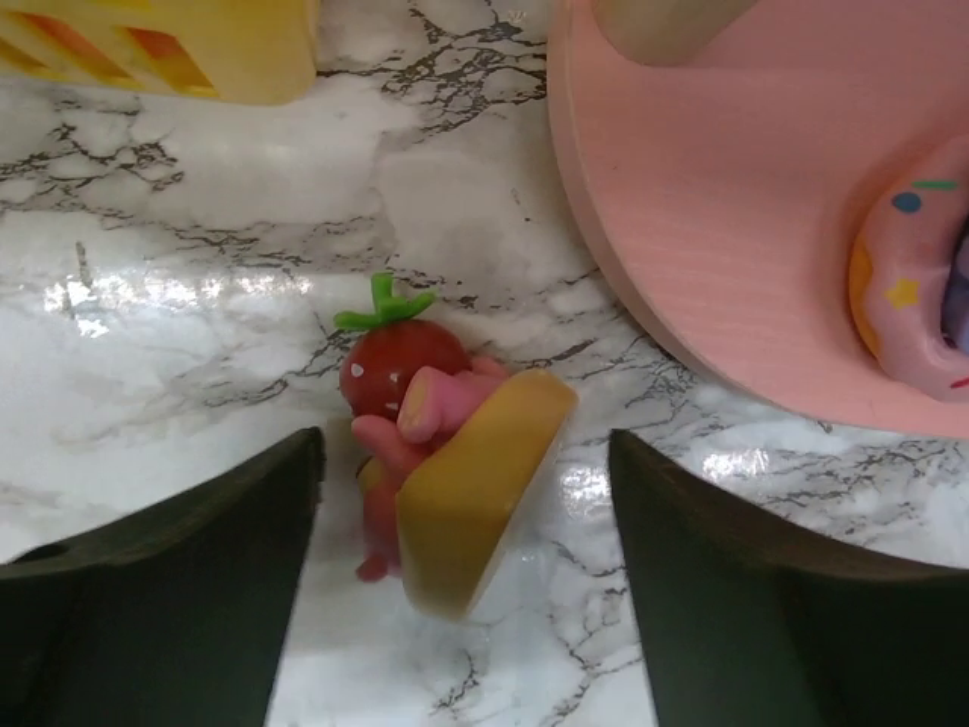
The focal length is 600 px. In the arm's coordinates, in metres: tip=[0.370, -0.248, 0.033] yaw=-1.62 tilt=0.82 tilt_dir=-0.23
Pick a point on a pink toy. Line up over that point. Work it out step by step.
Pink toy: at (442, 402)
Going straight down, the gripper lands at: (463, 445)
Gap right in the picture: about -0.008 m
Gap up in the picture: about 0.015 m
Picture right, in the arm's axes = (cos(yaw), sin(yaw)) = (cos(-1.62), sin(-1.62)) = (-0.049, -0.999)
Picture up, in the arm's axes = (-sin(yaw), cos(yaw)) = (0.999, -0.049)
Move = gap right * picture right + gap up * picture up = -0.008 * (-0.049, -0.999) + 0.015 * (0.999, -0.049) = (0.015, 0.007) m
New position = tip + move = (0.370, -0.248) + (0.015, 0.007) = (0.385, -0.241) m
Distance to move = sqrt(0.015^2 + 0.007^2) = 0.017 m
Lined up before moving (within 0.02 m)? 0.017 < 0.02, so yes
